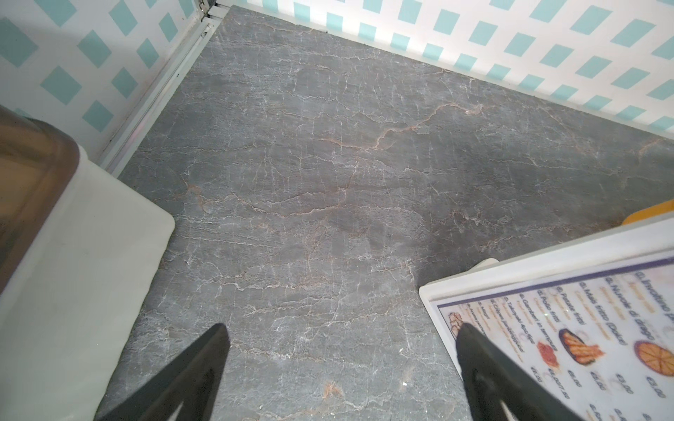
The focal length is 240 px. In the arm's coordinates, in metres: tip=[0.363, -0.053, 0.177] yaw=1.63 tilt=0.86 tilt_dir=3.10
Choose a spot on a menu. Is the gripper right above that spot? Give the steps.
Menu: pixel (583, 328)
Where the gripper would land: (320, 318)
Gap right in the picture ≈ 0.153 m
Gap up in the picture ≈ -0.001 m
Picture right, in the arm's axes = (cos(yaw), sin(yaw)) = (cos(1.63), sin(1.63)) = (-0.059, 0.998)
Picture up, in the arm's axes = (-sin(yaw), cos(yaw)) = (-0.998, -0.059)
Move = gap right * picture right + gap up * picture up = 0.153 * (-0.059, 0.998) + (-0.001) * (-0.998, -0.059) = (-0.008, 0.153) m
Target = tip + move = (0.363, -0.053) + (-0.008, 0.153) = (0.355, 0.100) m
Length of the move = sqrt((-0.008)^2 + 0.153^2) = 0.153 m
Lined up (within 0.02 m)? 0.153 >= 0.02, so no
